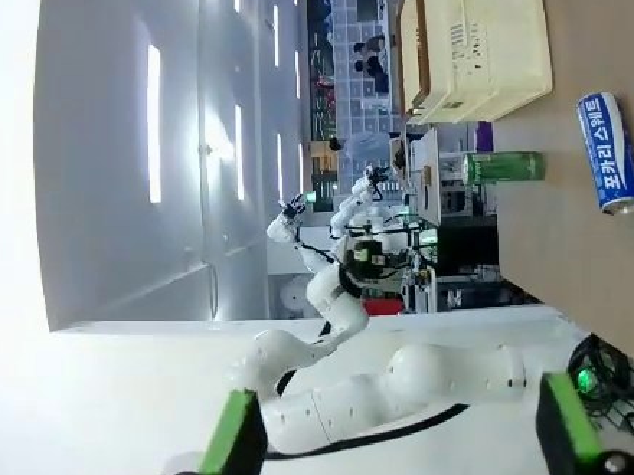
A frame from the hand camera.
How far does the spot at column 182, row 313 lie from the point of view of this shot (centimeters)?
Around 368.2 cm.
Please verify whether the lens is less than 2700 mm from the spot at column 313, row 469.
yes
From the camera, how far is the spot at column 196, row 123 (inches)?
It's roughly 161.9 in from the lens.
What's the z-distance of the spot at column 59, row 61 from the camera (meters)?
Somewhere near 2.191 m.
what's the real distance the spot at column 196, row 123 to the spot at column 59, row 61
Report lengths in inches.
Straight line: 76.4 in.
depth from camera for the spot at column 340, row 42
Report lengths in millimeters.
About 6298 mm.
